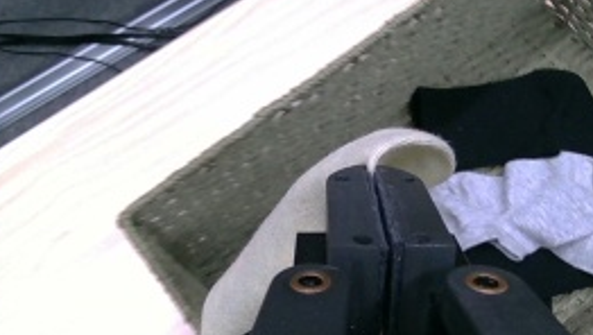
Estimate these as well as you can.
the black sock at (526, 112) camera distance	38.2 cm
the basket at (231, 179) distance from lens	31.3 cm
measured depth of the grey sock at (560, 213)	32.9 cm
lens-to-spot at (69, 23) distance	132.5 cm
